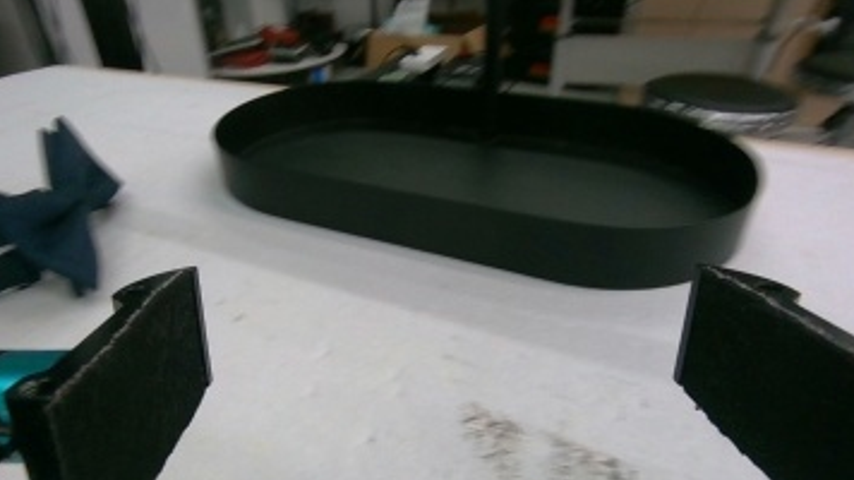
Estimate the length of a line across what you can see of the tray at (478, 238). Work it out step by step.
Physical span ~ 28.9 cm
Edge pixels: (224, 116), (745, 225)
Apparent span = sqrt((745 - 224)**2 + (225 - 116)**2) = 532 px
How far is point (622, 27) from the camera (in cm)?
199.3
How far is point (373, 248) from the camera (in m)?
0.24
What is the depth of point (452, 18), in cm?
269.9
